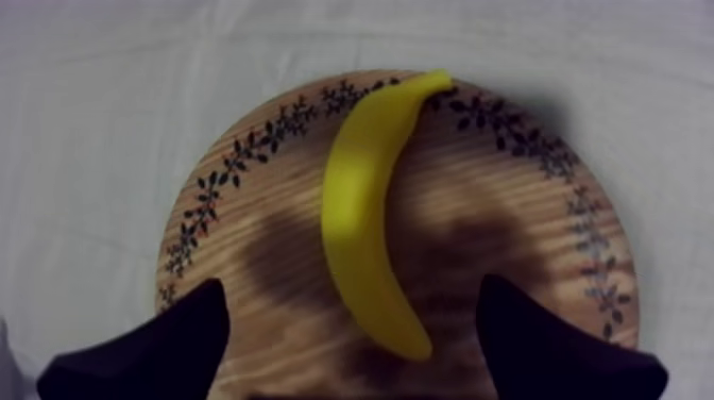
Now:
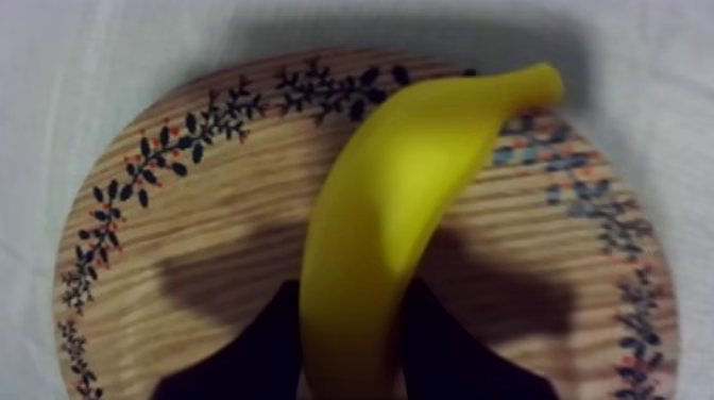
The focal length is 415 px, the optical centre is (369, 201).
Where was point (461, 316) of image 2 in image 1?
[454, 235]
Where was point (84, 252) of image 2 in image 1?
[187, 227]
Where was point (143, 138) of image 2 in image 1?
[236, 141]
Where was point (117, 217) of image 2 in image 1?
[216, 197]
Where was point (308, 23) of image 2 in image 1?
[338, 61]
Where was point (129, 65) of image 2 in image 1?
[219, 98]
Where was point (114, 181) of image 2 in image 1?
[214, 172]
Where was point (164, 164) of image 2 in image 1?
[251, 156]
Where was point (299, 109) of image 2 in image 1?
[337, 112]
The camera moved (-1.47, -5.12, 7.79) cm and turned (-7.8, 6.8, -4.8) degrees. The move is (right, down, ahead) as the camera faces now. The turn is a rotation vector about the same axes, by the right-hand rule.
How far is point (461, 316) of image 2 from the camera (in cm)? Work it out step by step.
Match in image 1: (454, 235)
Lens distortion: small
Corrected for the turn = (454, 235) rotated by (7.8, -6.8, 4.8) degrees = (403, 183)
Disparity in y = 183 − 316 = -133 px
Pixels from centre = 183 − 201 = -18 px
Depth = (focal length × move down − pixels from centre × move ahead) ÷ disparity = (415 × (-5.12) − (-18) × 7.79) ÷ (-133) = (-2124.8 − (-140.22)) ÷ (-133) = -1984.58 ÷ (-133) = 14.9 cm
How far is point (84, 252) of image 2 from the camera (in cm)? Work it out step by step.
Match in image 1: (187, 227)
Lens distortion: too large to triangulate
Estimated depth ≈ 15.8 cm
